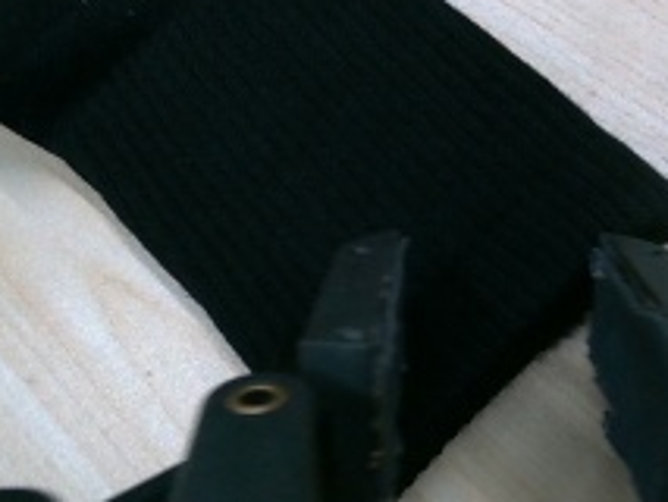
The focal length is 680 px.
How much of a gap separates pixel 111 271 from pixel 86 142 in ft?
0.081

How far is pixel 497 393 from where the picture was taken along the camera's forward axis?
9.8 cm

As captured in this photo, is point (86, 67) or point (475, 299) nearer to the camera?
point (475, 299)

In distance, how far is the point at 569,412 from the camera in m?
0.106

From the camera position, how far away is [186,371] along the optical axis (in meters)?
0.128

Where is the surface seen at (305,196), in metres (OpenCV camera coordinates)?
(-0.004, -0.009, 0.116)

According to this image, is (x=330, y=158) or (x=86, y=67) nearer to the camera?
(x=330, y=158)

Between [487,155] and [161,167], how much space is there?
59 mm

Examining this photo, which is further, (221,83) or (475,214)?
(221,83)

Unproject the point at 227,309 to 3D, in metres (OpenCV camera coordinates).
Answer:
(-0.016, 0.009, 0.111)

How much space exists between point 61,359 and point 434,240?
76 mm

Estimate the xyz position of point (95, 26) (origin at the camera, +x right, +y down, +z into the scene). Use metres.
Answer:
(-0.047, -0.045, 0.146)

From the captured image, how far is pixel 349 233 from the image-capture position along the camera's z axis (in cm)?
11.0

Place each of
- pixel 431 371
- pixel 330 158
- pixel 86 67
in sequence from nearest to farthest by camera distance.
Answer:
pixel 431 371
pixel 330 158
pixel 86 67

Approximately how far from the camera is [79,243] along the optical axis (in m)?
0.143

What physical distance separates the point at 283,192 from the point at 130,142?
3.4cm

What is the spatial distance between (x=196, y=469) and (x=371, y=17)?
0.310 feet

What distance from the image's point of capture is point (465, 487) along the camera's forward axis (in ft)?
0.353

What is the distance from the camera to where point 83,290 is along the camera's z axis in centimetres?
14.0

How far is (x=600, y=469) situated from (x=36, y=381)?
103 mm

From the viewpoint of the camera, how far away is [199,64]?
138mm

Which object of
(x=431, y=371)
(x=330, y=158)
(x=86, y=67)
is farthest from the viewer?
(x=86, y=67)

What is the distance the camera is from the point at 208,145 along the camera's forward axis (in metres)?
0.127
